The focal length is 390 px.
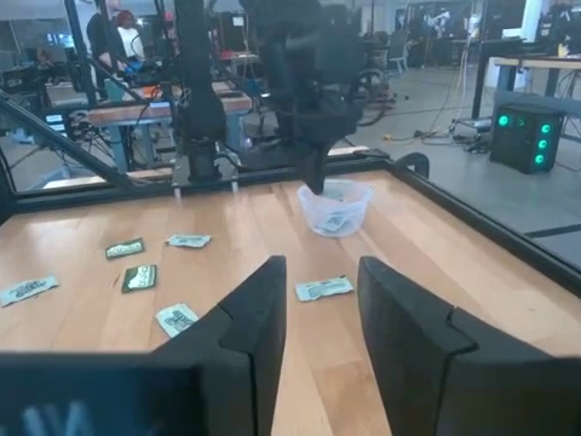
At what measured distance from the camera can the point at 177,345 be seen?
0.197 feet

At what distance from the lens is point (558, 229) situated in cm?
248.1

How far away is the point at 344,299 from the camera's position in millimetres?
419

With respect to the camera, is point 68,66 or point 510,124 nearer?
point 68,66

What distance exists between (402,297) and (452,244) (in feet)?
1.567

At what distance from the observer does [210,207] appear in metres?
0.679

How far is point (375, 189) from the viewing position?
28.28 inches

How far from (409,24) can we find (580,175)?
259.6 centimetres

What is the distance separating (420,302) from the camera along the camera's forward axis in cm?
7.8

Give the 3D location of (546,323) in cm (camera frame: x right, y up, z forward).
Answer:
(24.0, -9.9, 36.8)

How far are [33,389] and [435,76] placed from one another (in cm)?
540.4

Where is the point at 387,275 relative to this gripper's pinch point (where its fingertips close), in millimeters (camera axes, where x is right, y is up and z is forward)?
(14, 5, -16)

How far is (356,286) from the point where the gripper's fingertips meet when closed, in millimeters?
342

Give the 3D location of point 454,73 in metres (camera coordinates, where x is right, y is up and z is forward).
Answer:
(1.986, 1.752, 4.747)

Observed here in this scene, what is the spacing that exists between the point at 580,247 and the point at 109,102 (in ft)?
9.127

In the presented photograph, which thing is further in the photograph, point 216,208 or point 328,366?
point 216,208

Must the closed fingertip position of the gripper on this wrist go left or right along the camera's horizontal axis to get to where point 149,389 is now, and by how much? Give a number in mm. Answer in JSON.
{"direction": "left", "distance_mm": 22}

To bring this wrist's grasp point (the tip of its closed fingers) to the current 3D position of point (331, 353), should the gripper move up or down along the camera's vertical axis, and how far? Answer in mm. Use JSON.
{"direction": "down", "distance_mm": 101}

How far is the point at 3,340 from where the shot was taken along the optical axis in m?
0.385

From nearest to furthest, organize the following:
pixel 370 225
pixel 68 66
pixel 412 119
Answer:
pixel 370 225
pixel 68 66
pixel 412 119

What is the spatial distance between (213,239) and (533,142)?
3.686 metres

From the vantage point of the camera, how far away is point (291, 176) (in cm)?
78.8

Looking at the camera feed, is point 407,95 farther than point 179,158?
Yes

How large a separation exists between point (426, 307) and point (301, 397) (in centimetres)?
26.2

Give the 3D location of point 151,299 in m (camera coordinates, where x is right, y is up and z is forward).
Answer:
(-0.155, -0.091, 0.437)

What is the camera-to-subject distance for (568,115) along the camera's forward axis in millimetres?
3492

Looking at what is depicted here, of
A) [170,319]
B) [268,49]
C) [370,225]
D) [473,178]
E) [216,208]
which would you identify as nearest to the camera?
[170,319]
